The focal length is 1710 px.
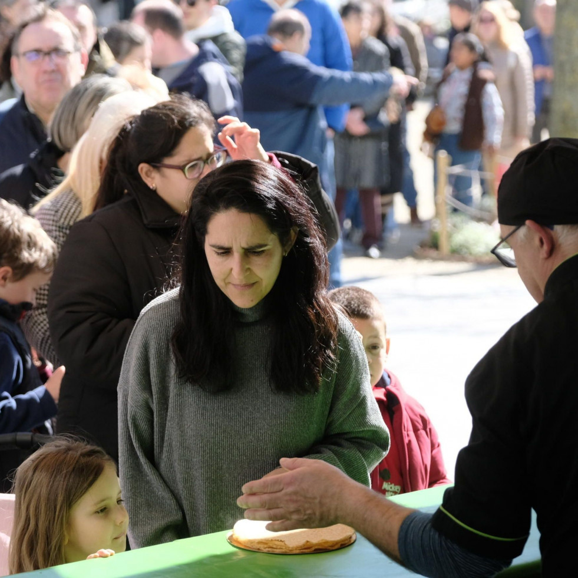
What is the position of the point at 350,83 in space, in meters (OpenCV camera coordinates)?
(0.43, -1.45, 12.09)

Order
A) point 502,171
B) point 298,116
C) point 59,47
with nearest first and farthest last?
1. point 59,47
2. point 298,116
3. point 502,171

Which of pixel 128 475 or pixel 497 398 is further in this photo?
pixel 128 475

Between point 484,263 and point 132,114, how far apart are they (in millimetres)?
11317

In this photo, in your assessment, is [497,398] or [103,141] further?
[103,141]

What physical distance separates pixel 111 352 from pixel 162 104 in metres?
0.87

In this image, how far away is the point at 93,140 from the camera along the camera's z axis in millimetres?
6034

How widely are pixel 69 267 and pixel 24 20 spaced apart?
4.64m

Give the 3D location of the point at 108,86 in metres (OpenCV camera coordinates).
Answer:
(-0.75, -0.84, 7.07)

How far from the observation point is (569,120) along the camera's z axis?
15841 millimetres

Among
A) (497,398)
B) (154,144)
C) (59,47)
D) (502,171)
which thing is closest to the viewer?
(497,398)

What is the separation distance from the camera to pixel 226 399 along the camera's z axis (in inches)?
166

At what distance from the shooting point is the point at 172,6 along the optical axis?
11.4 metres

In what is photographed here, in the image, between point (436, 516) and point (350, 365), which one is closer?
point (436, 516)

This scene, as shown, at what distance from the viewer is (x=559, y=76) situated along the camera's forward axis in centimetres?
1602

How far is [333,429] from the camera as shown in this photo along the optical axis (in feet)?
14.4

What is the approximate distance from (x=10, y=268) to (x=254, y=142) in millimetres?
1011

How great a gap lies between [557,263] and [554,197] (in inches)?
4.9

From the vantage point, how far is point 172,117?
5274 millimetres

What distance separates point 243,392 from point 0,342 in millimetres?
1697

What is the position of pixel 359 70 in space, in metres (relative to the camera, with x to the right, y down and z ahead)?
(0.69, -2.12, 16.64)

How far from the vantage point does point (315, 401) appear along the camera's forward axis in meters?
4.27

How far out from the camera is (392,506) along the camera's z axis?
347cm
